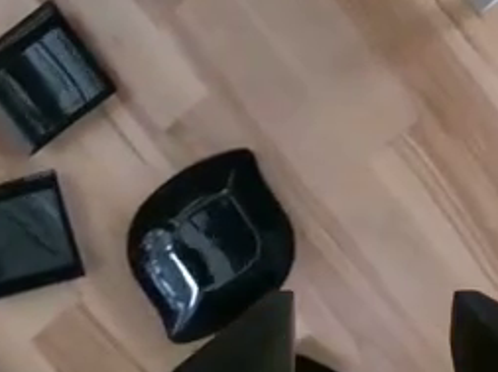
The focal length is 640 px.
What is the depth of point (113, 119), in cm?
37.1
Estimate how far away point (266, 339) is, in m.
0.085
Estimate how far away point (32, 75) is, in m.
0.360
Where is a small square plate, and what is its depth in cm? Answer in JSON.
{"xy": [36, 69], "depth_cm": 36.0}
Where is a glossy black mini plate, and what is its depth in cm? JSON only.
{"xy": [14, 223], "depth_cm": 36.8}
